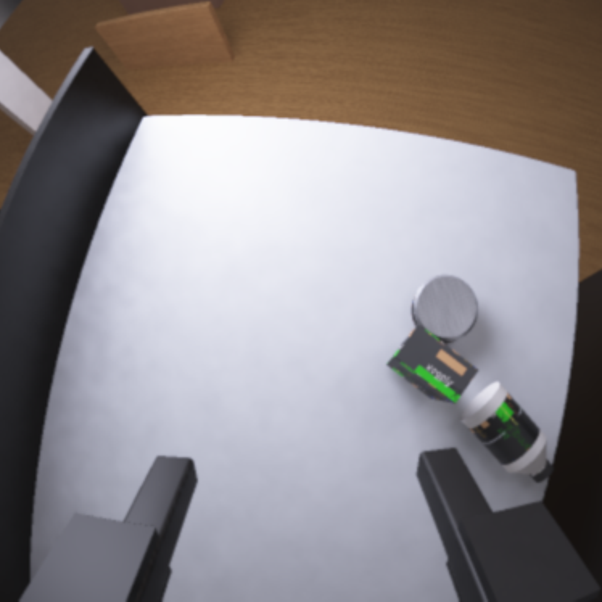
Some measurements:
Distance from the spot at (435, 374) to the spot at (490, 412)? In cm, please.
12.4
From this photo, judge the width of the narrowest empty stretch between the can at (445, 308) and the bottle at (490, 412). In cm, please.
7.2
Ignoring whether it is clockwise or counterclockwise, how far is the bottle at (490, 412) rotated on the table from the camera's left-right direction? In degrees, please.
48
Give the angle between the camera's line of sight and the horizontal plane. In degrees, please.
74
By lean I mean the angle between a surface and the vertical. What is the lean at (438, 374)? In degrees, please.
90
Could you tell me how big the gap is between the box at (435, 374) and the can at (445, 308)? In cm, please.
2.0
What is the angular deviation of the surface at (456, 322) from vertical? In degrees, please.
90
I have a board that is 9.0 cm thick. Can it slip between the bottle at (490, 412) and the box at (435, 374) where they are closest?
No
